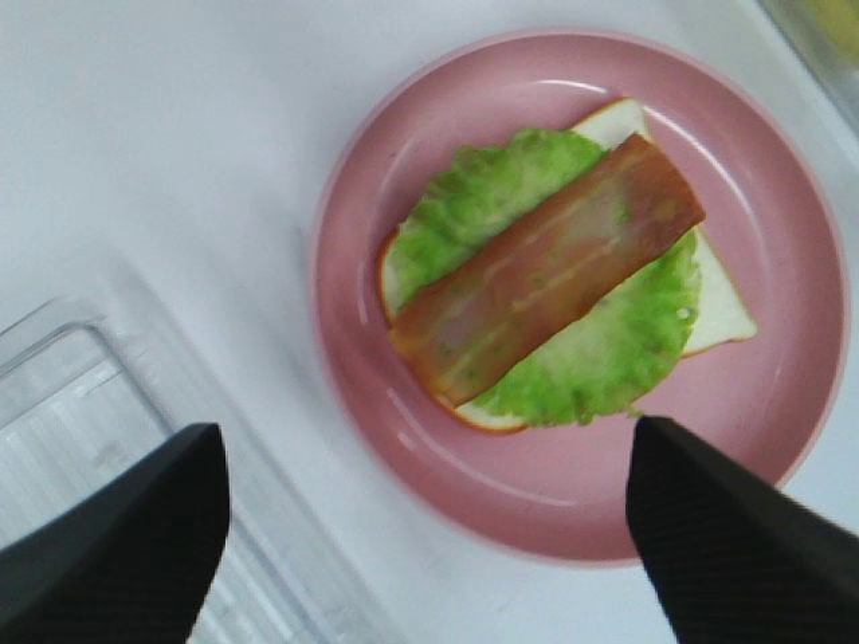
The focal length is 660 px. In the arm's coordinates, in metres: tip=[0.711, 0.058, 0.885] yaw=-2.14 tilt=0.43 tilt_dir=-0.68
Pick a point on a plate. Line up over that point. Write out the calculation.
Plate: pixel (538, 490)
Going straight down, the gripper lands at: (400, 392)
Offset right in the image ≈ 0.057 m
Offset up in the image ≈ -0.039 m
Image right, in the arm's axes = (cos(yaw), sin(yaw)) = (cos(-2.14), sin(-2.14)) = (-0.539, -0.842)
Image up, in the arm's axes = (-sin(yaw), cos(yaw)) = (0.842, -0.539)
Move = offset right × image right + offset up × image up = 0.057 × (-0.539, -0.842) + (-0.039) × (0.842, -0.539) = (-0.064, -0.027) m
Goal = tip + move = (0.711, 0.058) + (-0.064, -0.027) = (0.647, 0.031) m
Length of the move = √((-0.064)² + (-0.027)²) = 0.069 m
Lined up already (within 0.02 m)? 0.069 ≥ 0.02, so no
